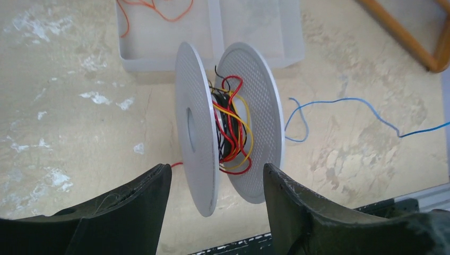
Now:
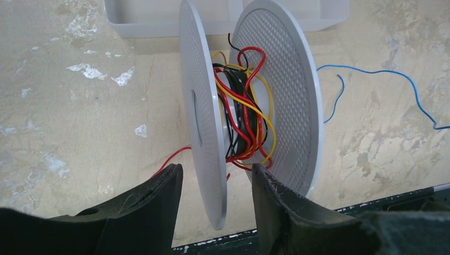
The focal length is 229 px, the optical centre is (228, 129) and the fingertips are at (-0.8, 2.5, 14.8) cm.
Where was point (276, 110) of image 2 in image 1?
[252, 120]
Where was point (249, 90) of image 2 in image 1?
[231, 105]
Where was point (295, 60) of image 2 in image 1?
[263, 82]
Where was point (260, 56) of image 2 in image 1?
[238, 82]
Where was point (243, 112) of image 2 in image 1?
[228, 121]
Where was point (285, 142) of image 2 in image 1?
[259, 146]
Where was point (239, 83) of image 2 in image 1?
[224, 100]
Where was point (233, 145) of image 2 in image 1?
[220, 147]
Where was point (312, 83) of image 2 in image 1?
[275, 100]
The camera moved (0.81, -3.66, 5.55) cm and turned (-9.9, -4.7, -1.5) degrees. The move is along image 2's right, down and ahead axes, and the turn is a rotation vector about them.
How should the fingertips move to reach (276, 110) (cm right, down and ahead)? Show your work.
Match in image 1: (252, 120)
Lens distortion: small
Corrected for the turn = (252, 120) rotated by (9.9, 4.7, 1.5) degrees = (273, 80)
Parallax in y = 80 - 110 = -30 px
Pixels from centre = 80 - 129 = -49 px
Depth = (focal length * move down - pixels from centre * move ahead) / parallax = (229 * (-3.66) - (-49) * 5.55) / (-30) = (-838.14 - (-271.95)) / (-30) = -566.19 / (-30) = 18.9 cm
Right of the camera = (x - centre x) * depth / focal length = (276 - 228) * 18.9 / 229 = 4.0 cm
Down from the camera = (y - centre y) * depth / focal length = (110 - 129) * 18.9 / 229 = -1.6 cm
From the fingertips = (right, down, depth) - fingertips = (4.0, -1.6, 18.9) - (-0.8, 2.5, 14.8) = (4.8, -4.1, 4.1) cm
If I closed now, would that point be between the fingertips? no
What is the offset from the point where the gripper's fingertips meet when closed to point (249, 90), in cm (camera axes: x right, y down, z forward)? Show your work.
Match in image 1: (231, 105)
Lens distortion: small
Corrected for the turn = (231, 105) rotated by (9.9, 4.7, 1.5) degrees = (252, 64)
Parallax in y = 64 - 90 = -26 px
Pixels from centre = 64 - 129 = -65 px
Depth = (focal length * move down - pixels from centre * move ahead) / parallax = (229 * (-3.66) - (-65) * 5.55) / (-26) = (-838.14 - (-360.75)) / (-26) = -477.39 / (-26) = 18.4 cm
Right of the camera = (x - centre x) * depth / focal length = (249 - 228) * 18.4 / 229 = 1.7 cm
Down from the camera = (y - centre y) * depth / focal length = (90 - 129) * 18.4 / 229 = -3.1 cm
From the fingertips = (right, down, depth) - fingertips = (1.7, -3.1, 18.4) - (-0.8, 2.5, 14.8) = (2.5, -5.6, 3.6) cm
If I closed now, would that point be between the fingertips? no
